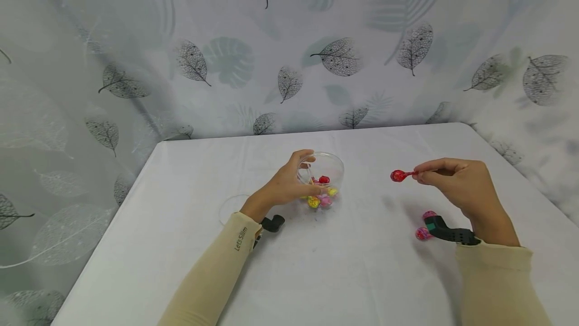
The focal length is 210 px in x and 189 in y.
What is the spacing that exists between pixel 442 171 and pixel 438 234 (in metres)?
0.120

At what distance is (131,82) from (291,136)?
466mm

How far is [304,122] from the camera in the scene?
2.377 feet

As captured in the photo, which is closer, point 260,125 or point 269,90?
point 269,90

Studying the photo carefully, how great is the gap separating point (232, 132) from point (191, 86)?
7.66 inches

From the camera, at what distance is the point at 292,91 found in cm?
62.9

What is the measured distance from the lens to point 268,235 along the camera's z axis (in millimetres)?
459

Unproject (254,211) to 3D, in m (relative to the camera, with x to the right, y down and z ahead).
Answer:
(-0.060, 0.096, 0.381)

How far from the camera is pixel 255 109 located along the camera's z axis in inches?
27.09

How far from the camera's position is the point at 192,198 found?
542 mm

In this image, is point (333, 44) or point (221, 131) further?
point (221, 131)

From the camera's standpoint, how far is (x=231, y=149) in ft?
2.206

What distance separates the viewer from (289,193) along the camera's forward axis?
39.2 cm

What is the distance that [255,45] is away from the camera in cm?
54.5

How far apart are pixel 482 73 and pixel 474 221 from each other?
0.535m

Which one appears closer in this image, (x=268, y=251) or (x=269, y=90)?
(x=268, y=251)

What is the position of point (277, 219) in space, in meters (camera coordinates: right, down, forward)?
(-0.021, 0.130, 0.442)

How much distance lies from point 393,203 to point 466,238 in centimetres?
18.3

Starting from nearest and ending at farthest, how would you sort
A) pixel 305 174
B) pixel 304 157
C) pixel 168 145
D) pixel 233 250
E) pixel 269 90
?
pixel 233 250 < pixel 304 157 < pixel 305 174 < pixel 269 90 < pixel 168 145

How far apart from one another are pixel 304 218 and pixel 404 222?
0.214m

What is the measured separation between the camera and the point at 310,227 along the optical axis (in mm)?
466

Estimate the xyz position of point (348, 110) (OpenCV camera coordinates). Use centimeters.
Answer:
(19.8, -18.7, 69.1)

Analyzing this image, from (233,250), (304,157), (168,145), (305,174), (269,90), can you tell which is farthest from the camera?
(168,145)
